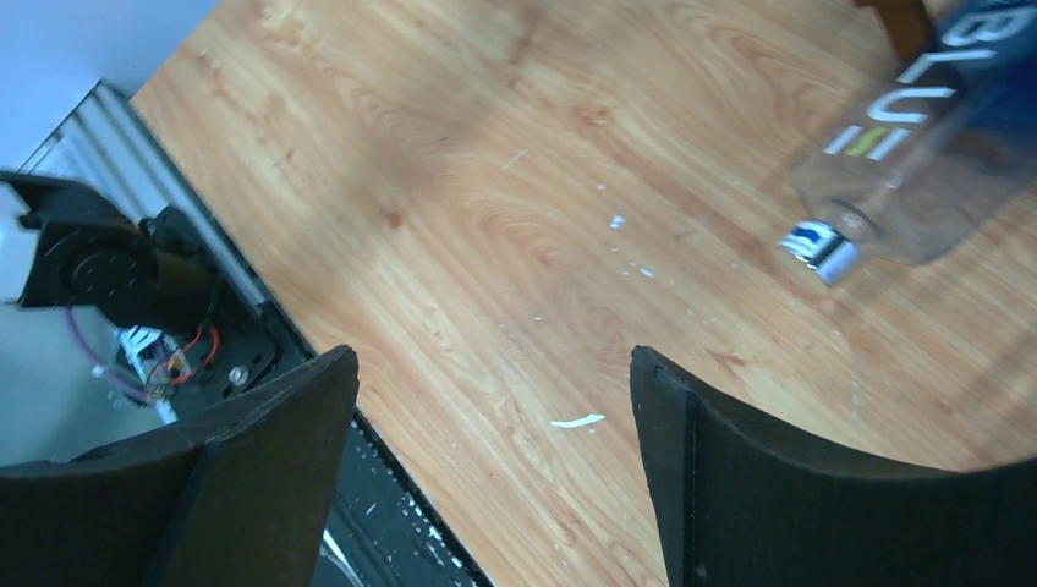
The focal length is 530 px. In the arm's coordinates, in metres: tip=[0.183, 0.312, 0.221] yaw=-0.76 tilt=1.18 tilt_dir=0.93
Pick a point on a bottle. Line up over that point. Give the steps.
Bottle: pixel (923, 164)
Going straight down, the gripper lands at: (594, 410)
Offset right in the image ~ 0.159 m
Offset up in the image ~ 0.091 m
Image right, in the arm's axes = (cos(yaw), sin(yaw)) = (cos(-0.76), sin(-0.76)) = (0.725, -0.689)
Image up, in the arm's axes = (-sin(yaw), cos(yaw)) = (0.689, 0.725)
Move = offset right * image right + offset up * image up = 0.159 * (0.725, -0.689) + 0.091 * (0.689, 0.725) = (0.178, -0.044) m
New position = tip + move = (0.183, 0.312) + (0.178, -0.044) = (0.361, 0.268) m
Length of the move = sqrt(0.178**2 + (-0.044)**2) = 0.183 m
Already lined up (within 0.02 m)? 0.183 >= 0.02, so no
